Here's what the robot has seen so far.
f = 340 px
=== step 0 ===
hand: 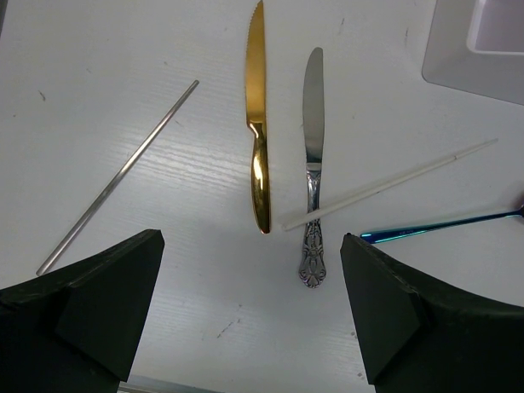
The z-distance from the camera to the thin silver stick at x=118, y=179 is 31.3 cm.
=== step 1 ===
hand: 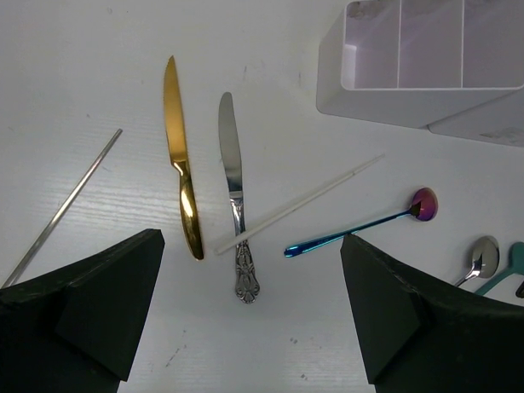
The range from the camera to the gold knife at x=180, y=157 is 35.2 cm.
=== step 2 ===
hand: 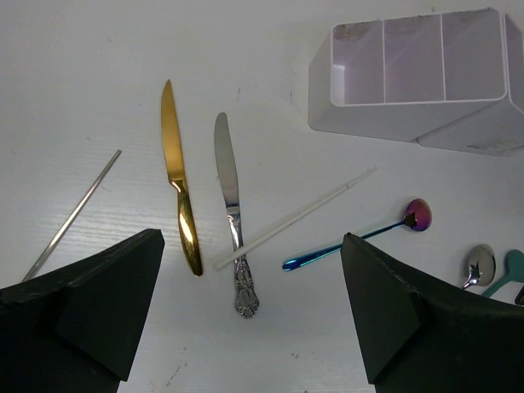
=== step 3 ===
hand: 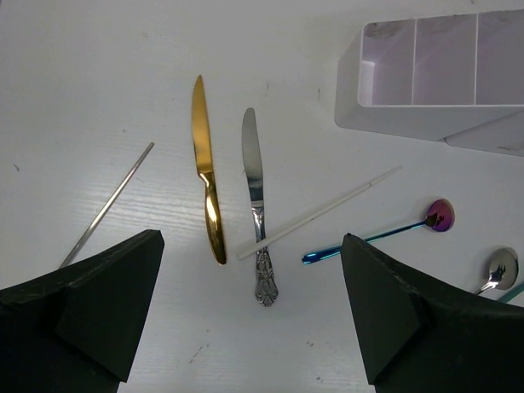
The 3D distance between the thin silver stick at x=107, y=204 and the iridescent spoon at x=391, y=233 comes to 33.0 cm.
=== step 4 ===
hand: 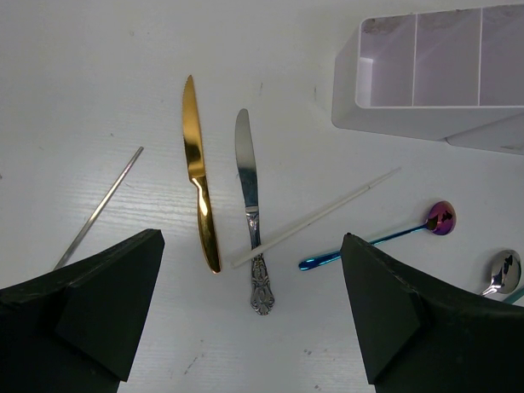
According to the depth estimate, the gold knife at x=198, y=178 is 36.4 cm from the camera.
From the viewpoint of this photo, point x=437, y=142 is 41.3 cm away.
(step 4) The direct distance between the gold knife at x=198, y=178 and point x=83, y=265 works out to 26.8 cm.
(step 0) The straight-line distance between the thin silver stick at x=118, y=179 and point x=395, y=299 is 28.6 cm.
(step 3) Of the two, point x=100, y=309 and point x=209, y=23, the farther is point x=209, y=23.
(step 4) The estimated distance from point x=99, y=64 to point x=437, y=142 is 40.3 cm.
